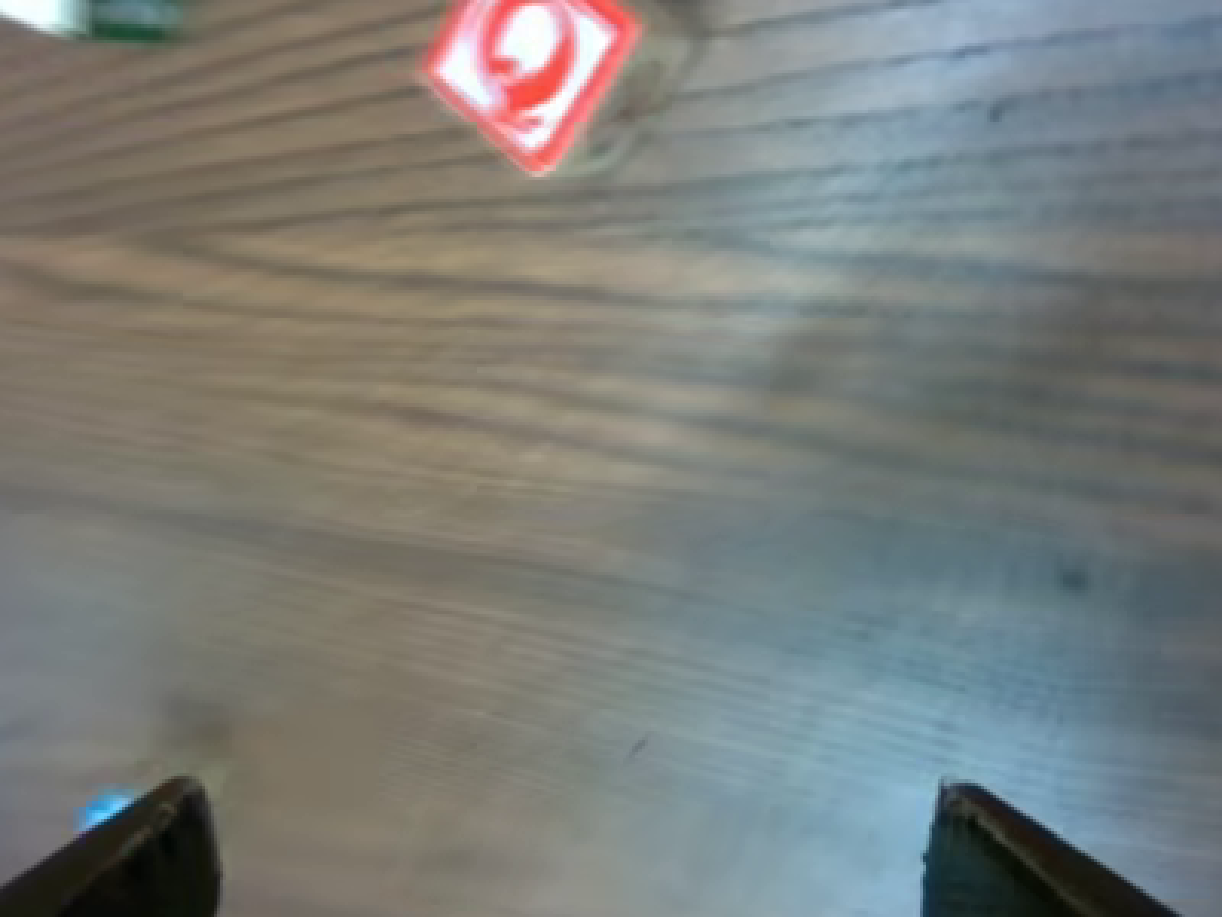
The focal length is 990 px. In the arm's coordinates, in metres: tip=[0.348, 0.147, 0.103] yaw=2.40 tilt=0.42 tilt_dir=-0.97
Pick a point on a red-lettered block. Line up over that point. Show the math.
Red-lettered block: at (557, 59)
Spot straight below the gripper: (800, 475)
Gap right in the image ≈ -0.038 m
Gap up in the image ≈ 0.075 m
Image right, in the arm's axes = (cos(yaw), sin(yaw)) = (cos(2.40), sin(2.40)) = (-0.737, 0.675)
Image up, in the arm's axes = (-sin(yaw), cos(yaw)) = (-0.675, -0.737)
Move = gap right × image right + gap up × image up = -0.038 × (-0.737, 0.675) + 0.075 × (-0.675, -0.737) = (-0.023, -0.081) m
Goal = tip + move = (0.348, 0.147) + (-0.023, -0.081) = (0.325, 0.066) m
Length of the move = √((-0.023)² + (-0.081)²) = 0.084 m
Lined up to begin with (within 0.02 m)? 0.084 ≥ 0.02, so no
